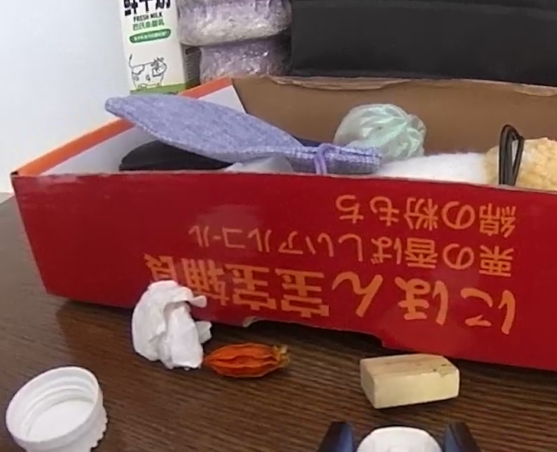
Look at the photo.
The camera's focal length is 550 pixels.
How long would a straight line from the spot at pixel column 369, row 249 to the spot at pixel column 200, row 178 be? Report lengths in centimetres.
About 6.7 centimeters.
Is the spot at pixel column 517, row 392 nearer than 8 centimeters to the camera or not?
No.
please estimate depth for the spot at pixel column 369, row 249
Report lengths in centimetres.
Approximately 18.4 centimeters.
In terms of distance to the camera, which is greater: the spot at pixel column 464, row 141 or the spot at pixel column 200, row 178?
It's the spot at pixel column 464, row 141.
I want to know how far the spot at pixel column 512, row 343 is from the camera. Report lengths in centimetres.
Maybe 17.5 centimeters.
quick q: the spot at pixel column 119, row 163 under 80 centimeters from the cam?
Yes.
How far off is the spot at pixel column 354, row 427 from whoever took this picture? Report lengths in centimetres.
I'd say 18.2 centimeters.
Please estimate how far the spot at pixel column 517, row 392 lies from the spot at pixel column 119, row 163. Report lengths in centimetres.
roughly 25.3 centimeters
